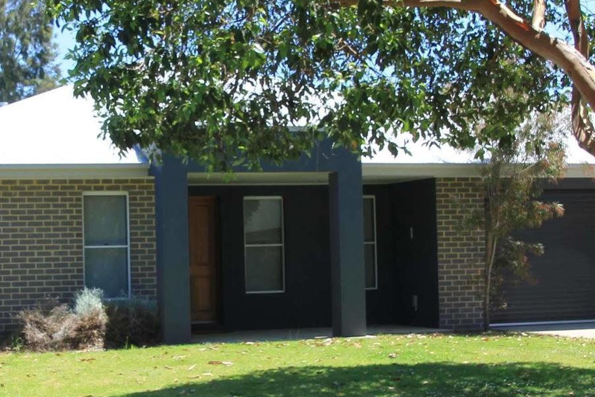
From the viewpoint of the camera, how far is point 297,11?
10469mm

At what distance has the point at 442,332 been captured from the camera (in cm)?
1954

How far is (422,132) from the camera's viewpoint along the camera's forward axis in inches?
503

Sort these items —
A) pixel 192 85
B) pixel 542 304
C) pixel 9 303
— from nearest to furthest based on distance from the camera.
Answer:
pixel 192 85 → pixel 9 303 → pixel 542 304

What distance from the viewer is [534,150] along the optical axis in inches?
589

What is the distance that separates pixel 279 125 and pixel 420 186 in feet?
30.3

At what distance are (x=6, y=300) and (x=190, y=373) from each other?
15.5 feet

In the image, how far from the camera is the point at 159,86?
35.5 ft

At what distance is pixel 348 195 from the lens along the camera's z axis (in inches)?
742

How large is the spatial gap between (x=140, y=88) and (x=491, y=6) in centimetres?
354

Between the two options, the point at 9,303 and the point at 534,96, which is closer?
the point at 534,96

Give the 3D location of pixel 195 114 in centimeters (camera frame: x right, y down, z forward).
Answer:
(-101, -83, 1108)

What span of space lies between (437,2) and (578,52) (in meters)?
1.61

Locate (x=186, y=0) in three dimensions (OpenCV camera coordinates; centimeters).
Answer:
(-106, -190, 1067)

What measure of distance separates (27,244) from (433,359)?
6.87 meters

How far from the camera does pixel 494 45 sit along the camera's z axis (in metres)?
13.0

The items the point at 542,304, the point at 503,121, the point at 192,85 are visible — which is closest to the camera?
the point at 192,85

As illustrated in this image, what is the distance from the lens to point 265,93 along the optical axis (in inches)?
446

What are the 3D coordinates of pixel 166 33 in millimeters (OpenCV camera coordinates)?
(-1270, -1610, 10821)

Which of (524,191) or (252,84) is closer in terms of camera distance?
(252,84)

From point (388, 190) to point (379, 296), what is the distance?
2060 millimetres

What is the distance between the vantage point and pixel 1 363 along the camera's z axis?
51.7ft

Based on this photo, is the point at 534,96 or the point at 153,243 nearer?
the point at 534,96
